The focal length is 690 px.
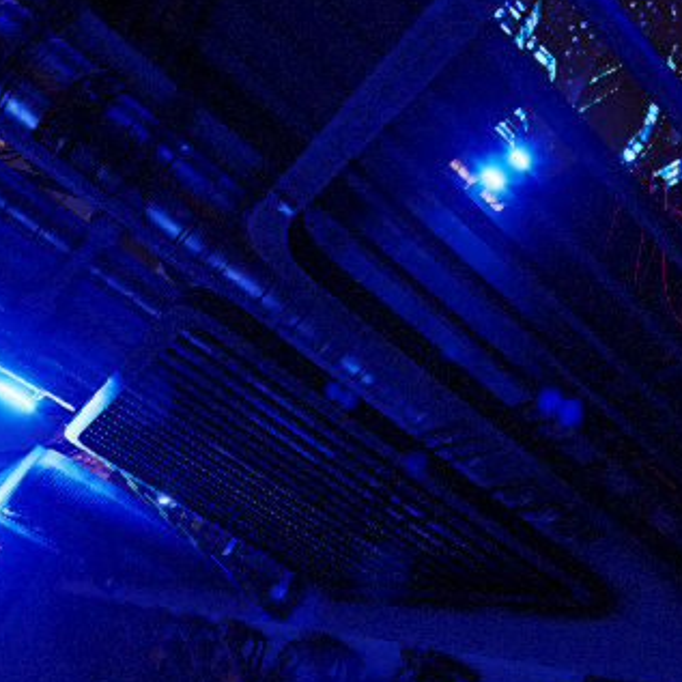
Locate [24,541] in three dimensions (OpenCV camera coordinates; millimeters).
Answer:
(-5907, 3886, 13804)

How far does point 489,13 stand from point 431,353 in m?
1.08

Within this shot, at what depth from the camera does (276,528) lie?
14.6 ft

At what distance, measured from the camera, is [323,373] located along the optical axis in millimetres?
2503

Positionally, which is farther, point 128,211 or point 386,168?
point 386,168

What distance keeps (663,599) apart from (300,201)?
2268 millimetres

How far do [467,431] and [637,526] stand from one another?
331 cm

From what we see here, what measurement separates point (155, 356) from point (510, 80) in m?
2.04

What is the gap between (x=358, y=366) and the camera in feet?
39.1

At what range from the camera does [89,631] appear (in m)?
15.1

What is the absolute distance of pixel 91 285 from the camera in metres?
10.4

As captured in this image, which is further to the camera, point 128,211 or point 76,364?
point 128,211

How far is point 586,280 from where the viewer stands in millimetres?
10766

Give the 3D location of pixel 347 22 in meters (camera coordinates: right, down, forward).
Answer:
(0.17, -4.10, 9.45)

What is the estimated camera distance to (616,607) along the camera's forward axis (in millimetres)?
2855

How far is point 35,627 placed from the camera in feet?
60.0

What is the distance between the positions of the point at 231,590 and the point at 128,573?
167 inches

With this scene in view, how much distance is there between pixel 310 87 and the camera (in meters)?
10.5

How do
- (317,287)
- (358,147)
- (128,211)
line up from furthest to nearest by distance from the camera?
(128,211) → (317,287) → (358,147)

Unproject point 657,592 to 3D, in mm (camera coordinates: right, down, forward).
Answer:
(1368, 1088, 2730)

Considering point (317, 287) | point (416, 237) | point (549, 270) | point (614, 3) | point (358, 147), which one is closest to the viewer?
point (614, 3)

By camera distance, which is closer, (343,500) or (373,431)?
(373,431)

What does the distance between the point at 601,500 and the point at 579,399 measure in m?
2.39
